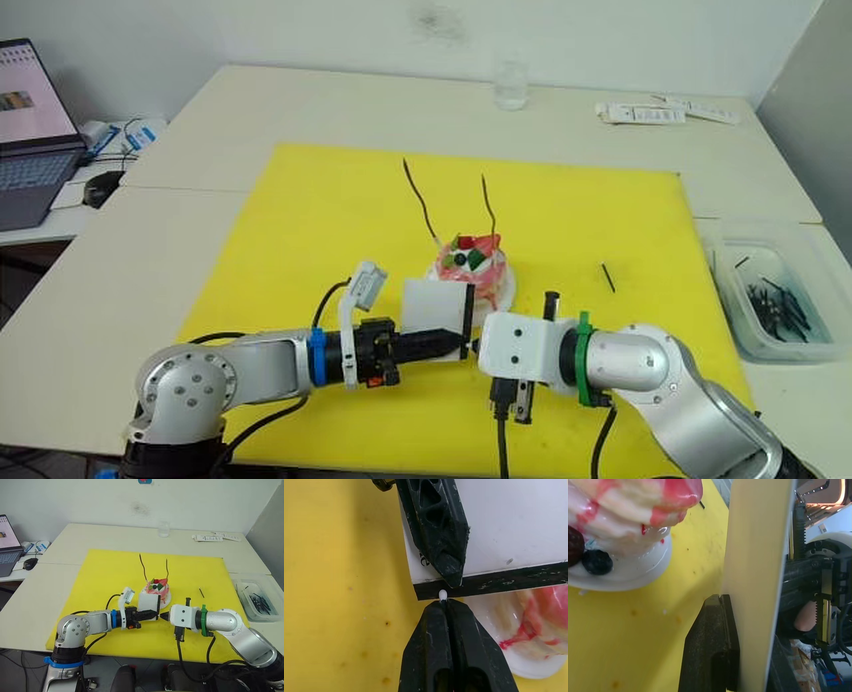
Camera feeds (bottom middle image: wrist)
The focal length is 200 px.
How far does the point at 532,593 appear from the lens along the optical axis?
0.435 ft

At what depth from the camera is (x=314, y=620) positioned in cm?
12.8

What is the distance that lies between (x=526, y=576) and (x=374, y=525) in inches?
5.02

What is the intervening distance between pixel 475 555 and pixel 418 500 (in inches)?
1.55

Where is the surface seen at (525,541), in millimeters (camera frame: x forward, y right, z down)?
(101, 50, -22)

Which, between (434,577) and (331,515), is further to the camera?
(331,515)

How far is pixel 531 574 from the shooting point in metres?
0.103

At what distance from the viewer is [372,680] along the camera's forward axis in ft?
0.424

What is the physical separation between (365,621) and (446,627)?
0.274 ft

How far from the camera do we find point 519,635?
0.500 feet

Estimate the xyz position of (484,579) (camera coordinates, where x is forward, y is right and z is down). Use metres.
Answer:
(0.107, 0.031, -0.003)

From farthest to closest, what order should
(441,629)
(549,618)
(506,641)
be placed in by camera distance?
(506,641)
(549,618)
(441,629)

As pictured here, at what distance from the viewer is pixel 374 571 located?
0.156 m

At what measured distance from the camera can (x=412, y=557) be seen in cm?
10.8

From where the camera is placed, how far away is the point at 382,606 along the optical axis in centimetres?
14.9

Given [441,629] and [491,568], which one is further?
[491,568]

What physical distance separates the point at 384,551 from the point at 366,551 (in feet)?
0.047

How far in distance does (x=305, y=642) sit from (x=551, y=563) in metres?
0.146

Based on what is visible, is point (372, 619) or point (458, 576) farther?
point (372, 619)

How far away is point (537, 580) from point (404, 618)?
0.092 m

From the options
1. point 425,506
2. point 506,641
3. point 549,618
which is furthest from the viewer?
point 506,641

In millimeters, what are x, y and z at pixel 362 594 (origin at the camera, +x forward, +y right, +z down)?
(146, -46, 7)

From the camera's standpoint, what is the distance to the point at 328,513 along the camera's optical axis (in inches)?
6.34
